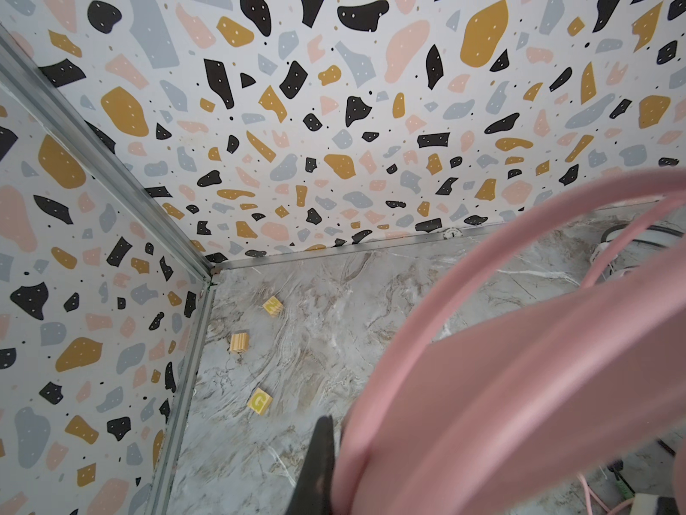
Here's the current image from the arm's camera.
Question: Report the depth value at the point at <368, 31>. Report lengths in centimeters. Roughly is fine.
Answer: Somewhere near 37 centimeters.

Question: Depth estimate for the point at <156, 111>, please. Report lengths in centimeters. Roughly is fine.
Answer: Approximately 43 centimeters.

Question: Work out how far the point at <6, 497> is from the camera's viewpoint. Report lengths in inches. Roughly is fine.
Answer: 12 inches, roughly.

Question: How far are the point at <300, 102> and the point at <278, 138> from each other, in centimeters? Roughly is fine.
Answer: Estimated: 7 centimeters.

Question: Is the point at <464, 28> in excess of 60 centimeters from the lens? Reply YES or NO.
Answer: NO

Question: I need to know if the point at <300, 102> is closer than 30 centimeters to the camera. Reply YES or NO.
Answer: NO

